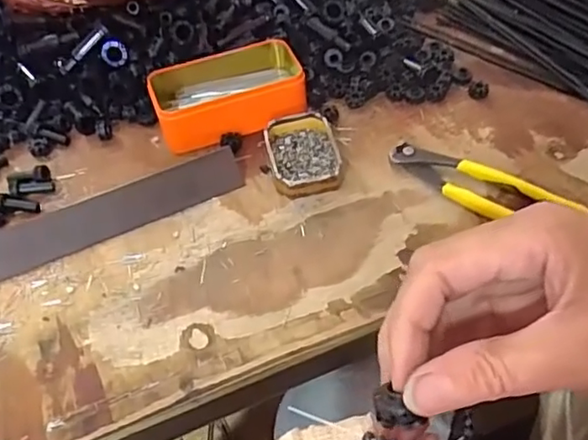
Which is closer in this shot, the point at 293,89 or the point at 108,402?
the point at 108,402

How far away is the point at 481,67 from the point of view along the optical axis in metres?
0.602

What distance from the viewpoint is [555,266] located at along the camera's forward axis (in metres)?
0.205

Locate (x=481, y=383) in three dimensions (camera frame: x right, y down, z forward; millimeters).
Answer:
(63, 55, 201)

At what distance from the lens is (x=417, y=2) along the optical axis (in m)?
0.680

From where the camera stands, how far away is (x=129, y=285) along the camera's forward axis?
0.478 m

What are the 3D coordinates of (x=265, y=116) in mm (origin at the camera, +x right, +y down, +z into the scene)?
(-28, -99, 575)

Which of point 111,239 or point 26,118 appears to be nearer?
point 111,239

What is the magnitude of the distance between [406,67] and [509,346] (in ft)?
1.436

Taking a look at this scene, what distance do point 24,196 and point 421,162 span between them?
0.354m

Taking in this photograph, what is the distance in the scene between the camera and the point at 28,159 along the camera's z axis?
578 mm

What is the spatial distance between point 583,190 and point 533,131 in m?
0.077

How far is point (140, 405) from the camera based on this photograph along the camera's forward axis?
16.23 inches

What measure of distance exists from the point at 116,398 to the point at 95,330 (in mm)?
61

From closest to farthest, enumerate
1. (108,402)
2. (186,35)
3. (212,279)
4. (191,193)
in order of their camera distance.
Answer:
1. (108,402)
2. (212,279)
3. (191,193)
4. (186,35)

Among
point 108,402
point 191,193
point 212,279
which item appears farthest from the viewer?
point 191,193

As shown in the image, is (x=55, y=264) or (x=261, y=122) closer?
(x=55, y=264)

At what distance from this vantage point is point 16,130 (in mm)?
588

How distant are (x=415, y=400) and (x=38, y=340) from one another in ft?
1.112

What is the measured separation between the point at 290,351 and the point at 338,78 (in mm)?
293

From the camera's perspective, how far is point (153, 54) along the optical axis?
610 mm

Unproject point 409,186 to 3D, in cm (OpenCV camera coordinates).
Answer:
(10.0, -2.9, 51.8)

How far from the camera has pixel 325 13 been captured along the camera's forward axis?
0.614 metres
